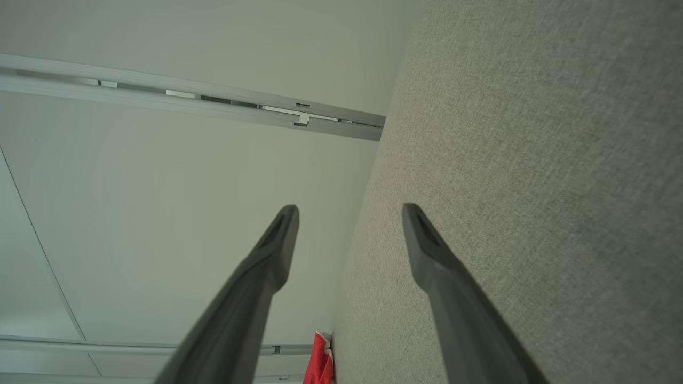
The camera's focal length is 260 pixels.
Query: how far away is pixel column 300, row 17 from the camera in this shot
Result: Somewhere near 0.572 metres.
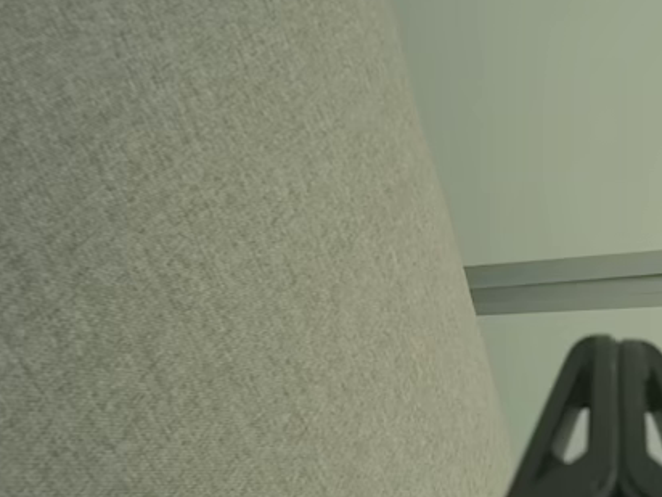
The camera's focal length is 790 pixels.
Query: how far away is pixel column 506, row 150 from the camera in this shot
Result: Somewhere near 0.705 metres.
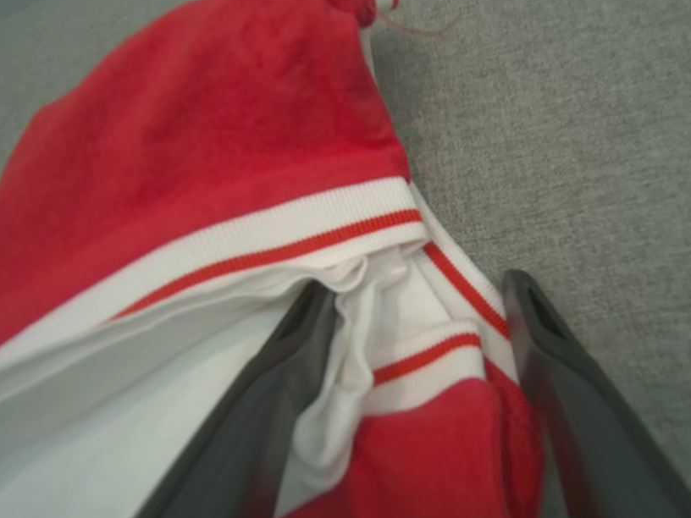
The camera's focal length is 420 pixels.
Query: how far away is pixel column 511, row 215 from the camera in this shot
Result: Somewhere near 0.097 metres.
